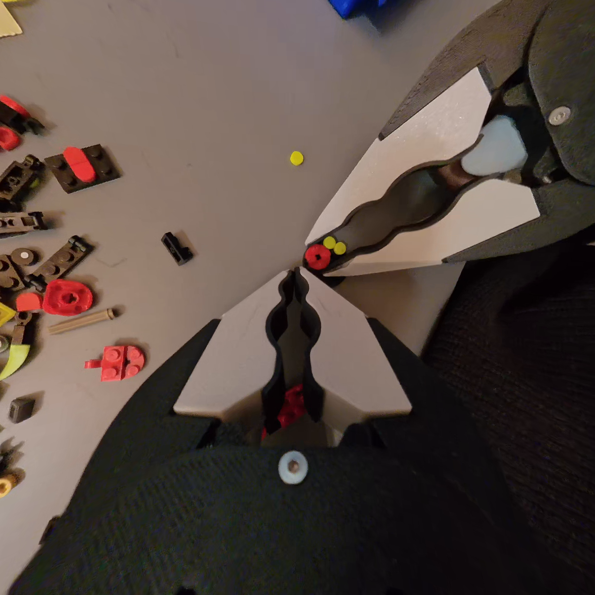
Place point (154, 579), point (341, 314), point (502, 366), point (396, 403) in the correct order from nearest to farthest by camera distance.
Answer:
1. point (154, 579)
2. point (396, 403)
3. point (341, 314)
4. point (502, 366)

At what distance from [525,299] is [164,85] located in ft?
0.906

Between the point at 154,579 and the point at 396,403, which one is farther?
the point at 396,403

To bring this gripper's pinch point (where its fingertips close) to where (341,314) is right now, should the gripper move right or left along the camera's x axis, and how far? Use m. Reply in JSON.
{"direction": "right", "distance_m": 0.018}

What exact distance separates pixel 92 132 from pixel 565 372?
11.63 inches

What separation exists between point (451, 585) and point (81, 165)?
0.180 meters

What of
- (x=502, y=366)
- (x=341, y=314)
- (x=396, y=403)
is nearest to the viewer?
(x=396, y=403)

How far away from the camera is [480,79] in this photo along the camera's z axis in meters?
0.098

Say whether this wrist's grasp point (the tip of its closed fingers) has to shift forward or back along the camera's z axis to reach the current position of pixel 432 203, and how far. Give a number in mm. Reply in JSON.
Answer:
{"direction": "forward", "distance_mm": 47}

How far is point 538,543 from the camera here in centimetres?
12.1

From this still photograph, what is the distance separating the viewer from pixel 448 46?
0.097m

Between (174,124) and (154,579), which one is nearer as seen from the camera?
(154,579)

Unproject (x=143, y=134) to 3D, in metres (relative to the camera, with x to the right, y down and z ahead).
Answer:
(-0.081, -0.086, 0.132)

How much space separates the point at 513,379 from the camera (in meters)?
0.152

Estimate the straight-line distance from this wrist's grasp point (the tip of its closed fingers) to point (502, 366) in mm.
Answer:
142

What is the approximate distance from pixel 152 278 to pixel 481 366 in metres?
0.204

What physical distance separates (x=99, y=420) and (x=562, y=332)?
276 mm

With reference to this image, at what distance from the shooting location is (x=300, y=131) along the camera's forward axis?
0.163 m

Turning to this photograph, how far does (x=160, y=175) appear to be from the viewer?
0.439 feet

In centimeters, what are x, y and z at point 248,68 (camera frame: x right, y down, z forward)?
(-3.0, -14.0, 15.3)

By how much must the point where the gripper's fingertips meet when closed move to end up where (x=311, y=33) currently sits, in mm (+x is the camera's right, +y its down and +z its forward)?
(9, -164, 16)

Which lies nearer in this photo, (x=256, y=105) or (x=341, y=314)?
(x=341, y=314)

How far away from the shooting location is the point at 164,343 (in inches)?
5.15

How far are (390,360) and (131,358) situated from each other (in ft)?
0.388

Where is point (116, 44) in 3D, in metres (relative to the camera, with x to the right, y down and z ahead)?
(-0.094, -0.131, 0.129)

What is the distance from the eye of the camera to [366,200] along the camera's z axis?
0.126 m

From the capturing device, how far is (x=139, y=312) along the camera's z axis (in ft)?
0.418
